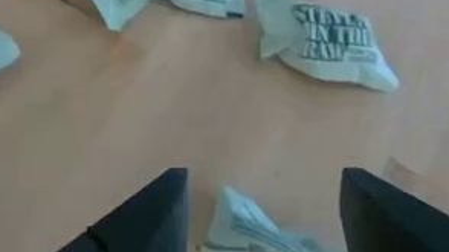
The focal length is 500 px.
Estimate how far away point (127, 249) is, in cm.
6.9
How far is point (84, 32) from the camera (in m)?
0.151
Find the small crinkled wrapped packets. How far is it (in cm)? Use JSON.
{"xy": [323, 38], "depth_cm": 16.1}
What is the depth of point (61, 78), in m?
0.144
